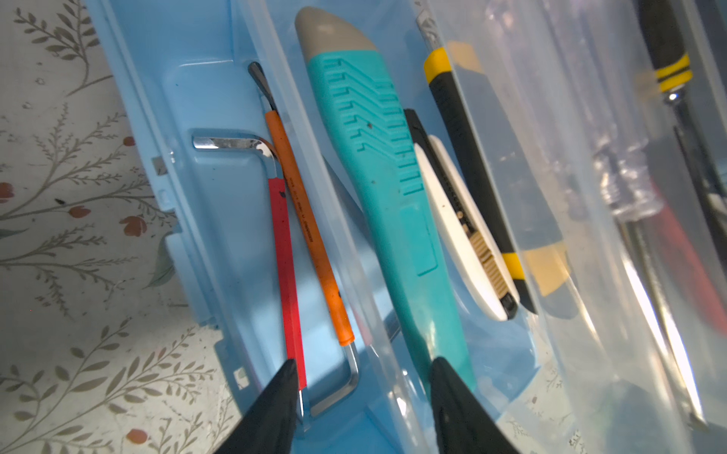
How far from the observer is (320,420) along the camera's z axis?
0.552ft

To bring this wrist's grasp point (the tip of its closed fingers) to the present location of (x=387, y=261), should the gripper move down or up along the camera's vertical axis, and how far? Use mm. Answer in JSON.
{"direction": "up", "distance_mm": 39}

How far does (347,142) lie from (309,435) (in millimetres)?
170

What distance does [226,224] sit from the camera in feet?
0.544

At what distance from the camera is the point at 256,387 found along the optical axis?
0.318ft

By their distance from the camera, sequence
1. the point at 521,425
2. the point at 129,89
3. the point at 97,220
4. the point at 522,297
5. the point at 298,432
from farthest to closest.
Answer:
the point at 521,425 > the point at 298,432 > the point at 97,220 > the point at 522,297 > the point at 129,89

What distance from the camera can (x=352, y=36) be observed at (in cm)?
10.5

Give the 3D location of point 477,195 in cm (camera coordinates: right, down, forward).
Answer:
(5.5, -1.4, 12.3)

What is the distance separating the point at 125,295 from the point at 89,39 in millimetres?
141

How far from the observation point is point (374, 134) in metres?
0.100

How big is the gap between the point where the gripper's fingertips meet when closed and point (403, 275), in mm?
37

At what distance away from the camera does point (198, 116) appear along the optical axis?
6.52 inches

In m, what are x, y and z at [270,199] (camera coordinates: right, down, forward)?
(-0.063, -0.017, 0.172)

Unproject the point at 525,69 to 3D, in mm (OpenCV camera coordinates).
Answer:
(49, -44, 77)

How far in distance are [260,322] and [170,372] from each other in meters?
0.051

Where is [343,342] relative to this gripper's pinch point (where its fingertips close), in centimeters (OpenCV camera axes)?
(-1.3, 2.4, 8.3)

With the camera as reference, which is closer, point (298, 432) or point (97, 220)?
point (97, 220)

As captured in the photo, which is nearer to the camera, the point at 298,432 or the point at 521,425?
the point at 298,432

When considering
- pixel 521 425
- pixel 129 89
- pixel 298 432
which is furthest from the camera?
pixel 521 425

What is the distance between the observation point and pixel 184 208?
96mm

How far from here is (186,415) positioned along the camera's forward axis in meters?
0.146

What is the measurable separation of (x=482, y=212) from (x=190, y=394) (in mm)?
187

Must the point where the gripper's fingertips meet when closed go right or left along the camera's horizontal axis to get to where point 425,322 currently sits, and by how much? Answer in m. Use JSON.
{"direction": "right", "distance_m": 0.023}

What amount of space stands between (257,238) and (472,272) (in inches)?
5.27

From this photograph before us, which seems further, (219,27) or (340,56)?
(219,27)

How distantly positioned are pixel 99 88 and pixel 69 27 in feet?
0.114

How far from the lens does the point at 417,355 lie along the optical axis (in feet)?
0.309
